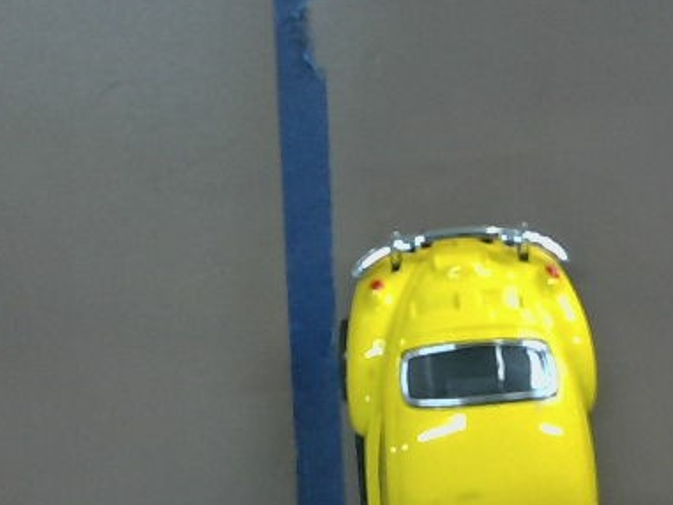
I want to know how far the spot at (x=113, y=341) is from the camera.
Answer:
17.6 cm, roughly.
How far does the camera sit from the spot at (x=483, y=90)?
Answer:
Estimated at 16.6 cm.
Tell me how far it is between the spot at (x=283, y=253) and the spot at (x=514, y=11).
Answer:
Close to 6.8 cm.
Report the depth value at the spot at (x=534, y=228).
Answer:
I'd estimate 16.8 cm.
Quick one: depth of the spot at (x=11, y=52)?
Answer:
17.2 cm.
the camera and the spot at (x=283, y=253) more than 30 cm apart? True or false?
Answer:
false
